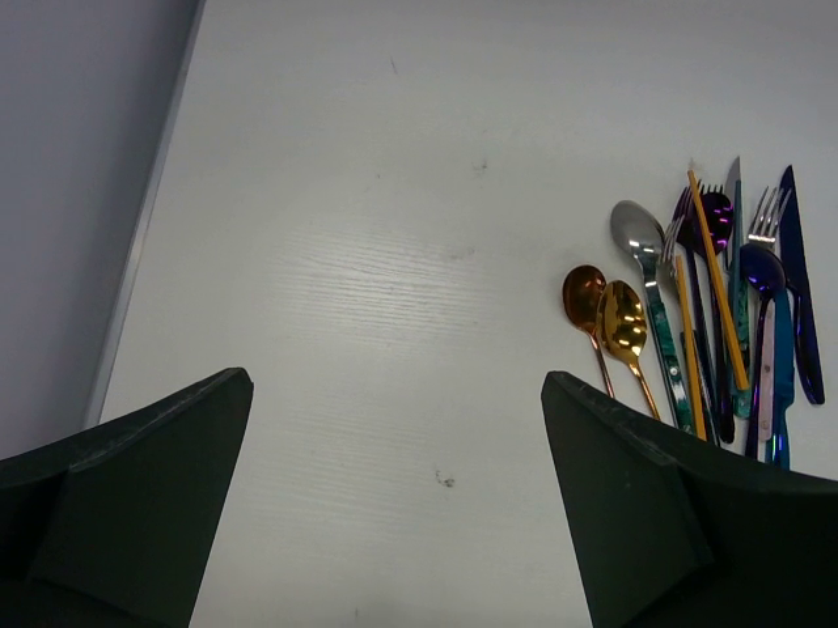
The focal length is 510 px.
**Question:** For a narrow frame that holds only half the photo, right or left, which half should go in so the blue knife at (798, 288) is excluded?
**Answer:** left

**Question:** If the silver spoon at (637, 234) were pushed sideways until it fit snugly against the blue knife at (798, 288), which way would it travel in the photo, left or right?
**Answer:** right

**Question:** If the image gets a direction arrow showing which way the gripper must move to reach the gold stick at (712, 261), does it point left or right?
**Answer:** right

